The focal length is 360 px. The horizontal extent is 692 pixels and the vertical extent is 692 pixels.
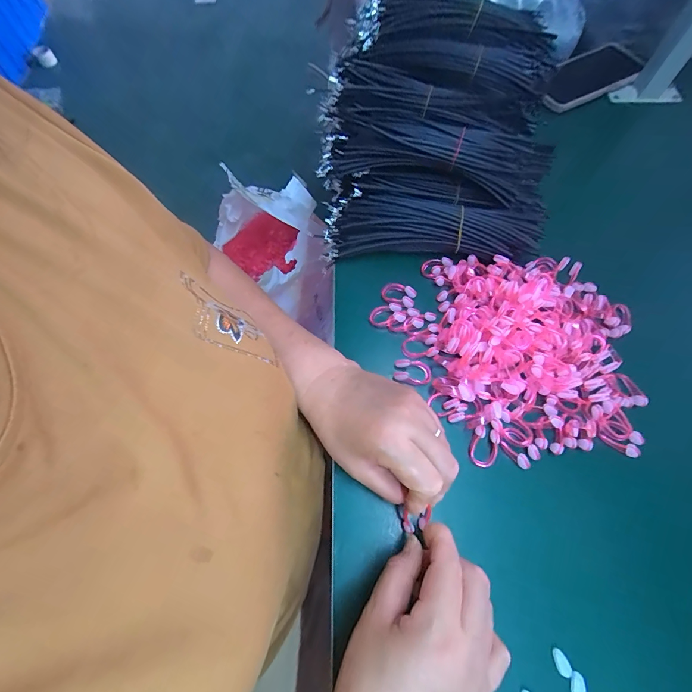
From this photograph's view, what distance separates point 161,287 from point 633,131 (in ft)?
2.653

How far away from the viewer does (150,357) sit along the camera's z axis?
7.40 inches

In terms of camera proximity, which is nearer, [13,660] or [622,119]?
[13,660]

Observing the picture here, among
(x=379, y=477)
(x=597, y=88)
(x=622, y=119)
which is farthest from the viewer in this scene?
(x=622, y=119)

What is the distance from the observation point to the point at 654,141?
2.166 feet

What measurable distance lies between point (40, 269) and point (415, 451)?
0.766ft

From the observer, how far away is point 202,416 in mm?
207

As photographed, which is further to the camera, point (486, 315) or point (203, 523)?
point (486, 315)

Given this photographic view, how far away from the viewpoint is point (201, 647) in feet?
0.542

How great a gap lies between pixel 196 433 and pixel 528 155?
1.363 ft

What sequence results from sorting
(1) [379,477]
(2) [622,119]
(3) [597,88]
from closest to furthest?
(1) [379,477] → (3) [597,88] → (2) [622,119]

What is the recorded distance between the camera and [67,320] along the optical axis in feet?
0.510

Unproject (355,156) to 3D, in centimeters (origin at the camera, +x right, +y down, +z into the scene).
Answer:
(1.0, -20.2, 38.6)

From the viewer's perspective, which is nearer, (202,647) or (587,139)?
(202,647)

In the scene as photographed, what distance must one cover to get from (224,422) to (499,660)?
9.47 inches

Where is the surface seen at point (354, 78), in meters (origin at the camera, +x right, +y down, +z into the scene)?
(0.008, -0.304, 0.410)

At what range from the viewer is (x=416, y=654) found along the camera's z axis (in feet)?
0.683

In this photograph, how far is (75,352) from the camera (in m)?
0.155

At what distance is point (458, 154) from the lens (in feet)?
1.234

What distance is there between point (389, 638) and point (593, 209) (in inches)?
35.02

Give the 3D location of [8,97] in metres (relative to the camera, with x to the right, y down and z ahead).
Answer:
(-0.182, -0.134, 0.189)

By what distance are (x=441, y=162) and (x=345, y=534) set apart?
376mm

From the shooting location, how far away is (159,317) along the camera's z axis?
198 mm
